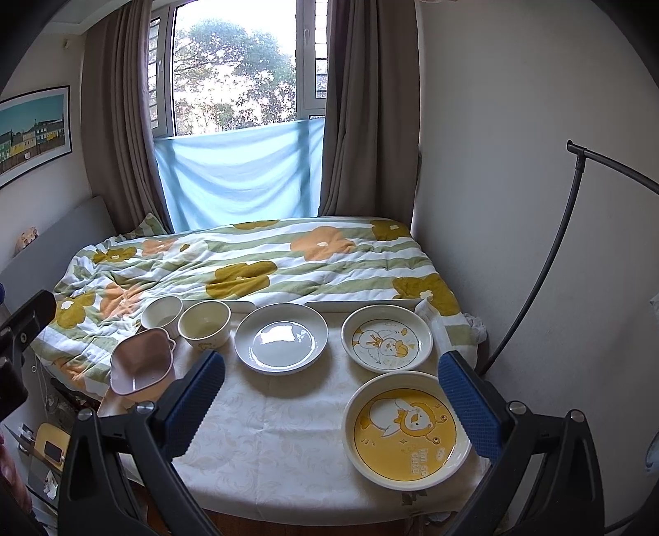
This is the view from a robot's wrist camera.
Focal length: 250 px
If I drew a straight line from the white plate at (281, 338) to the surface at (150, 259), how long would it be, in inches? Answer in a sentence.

The actual distance between the white plate at (281, 338) and the surface at (150, 259) is close to 41.3 inches.

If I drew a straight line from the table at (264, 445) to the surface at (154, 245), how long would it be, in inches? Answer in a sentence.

The actual distance between the table at (264, 445) and the surface at (154, 245) is close to 54.8 inches.

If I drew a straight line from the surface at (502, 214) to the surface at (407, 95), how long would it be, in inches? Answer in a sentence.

The actual distance between the surface at (502, 214) and the surface at (407, 95) is close to 36.4 inches.

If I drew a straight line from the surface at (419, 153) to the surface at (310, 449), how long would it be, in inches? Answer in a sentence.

The actual distance between the surface at (419, 153) and the surface at (310, 449) is close to 58.4 inches.

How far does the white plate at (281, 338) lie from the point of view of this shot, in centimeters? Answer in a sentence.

Relative to the camera, the white plate at (281, 338) sits at a depth of 49.2 centimeters.

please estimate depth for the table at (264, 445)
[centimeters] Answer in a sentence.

Looking through the camera, the table at (264, 445) is about 30.8 centimeters away.

